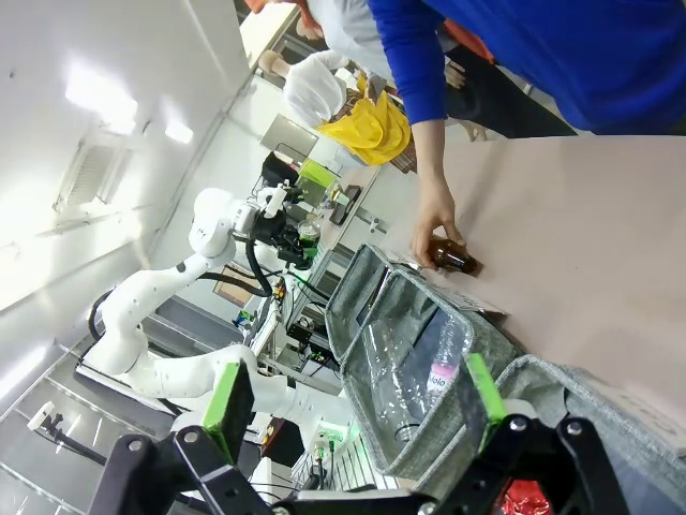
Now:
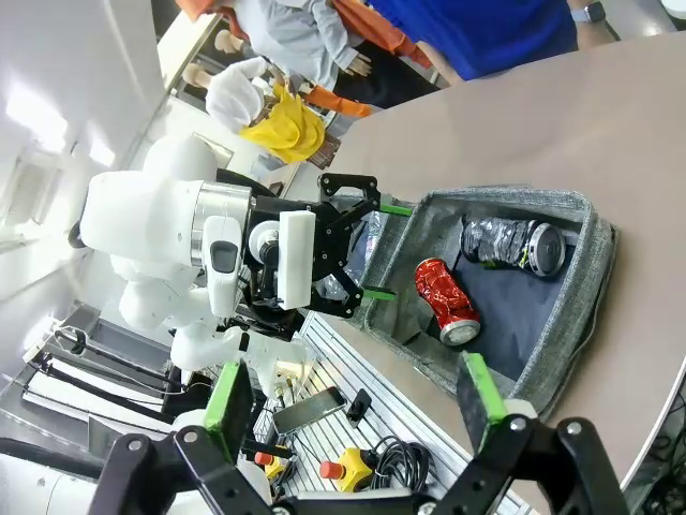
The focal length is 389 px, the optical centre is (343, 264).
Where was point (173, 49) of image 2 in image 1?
[258, 29]
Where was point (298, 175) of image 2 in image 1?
[378, 179]
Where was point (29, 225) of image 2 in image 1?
[95, 204]
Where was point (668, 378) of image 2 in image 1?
out of view
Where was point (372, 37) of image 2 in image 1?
[467, 41]
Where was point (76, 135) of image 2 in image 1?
[149, 115]
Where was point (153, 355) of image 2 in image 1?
[219, 334]
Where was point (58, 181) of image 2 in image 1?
[128, 161]
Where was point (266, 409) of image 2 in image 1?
[305, 458]
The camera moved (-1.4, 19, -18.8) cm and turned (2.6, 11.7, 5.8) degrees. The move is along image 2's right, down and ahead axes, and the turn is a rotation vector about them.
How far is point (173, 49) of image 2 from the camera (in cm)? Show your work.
Match in image 1: (258, 29)
Lens distortion: too large to triangulate
Depth ≈ 466.2 cm
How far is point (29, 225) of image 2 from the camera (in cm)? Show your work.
Match in image 1: (95, 204)
Lens distortion: too large to triangulate
Depth ≈ 268.8 cm
